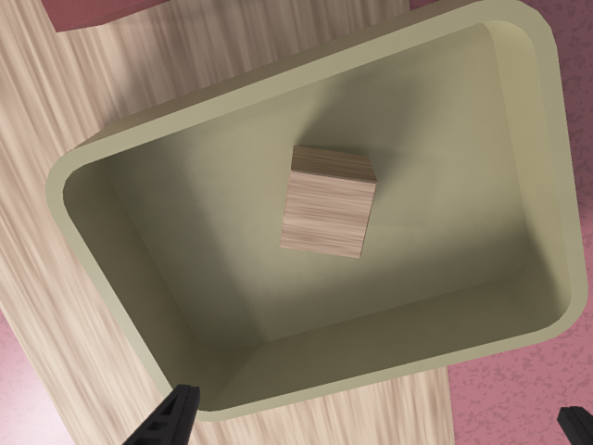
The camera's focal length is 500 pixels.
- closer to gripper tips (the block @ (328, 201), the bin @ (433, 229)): block
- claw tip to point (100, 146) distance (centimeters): 15.2
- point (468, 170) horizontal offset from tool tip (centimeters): 6.5 right
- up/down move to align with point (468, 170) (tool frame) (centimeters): 0.5 up
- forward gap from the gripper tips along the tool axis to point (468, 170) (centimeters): 15.7
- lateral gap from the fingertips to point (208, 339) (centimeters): 7.7 left
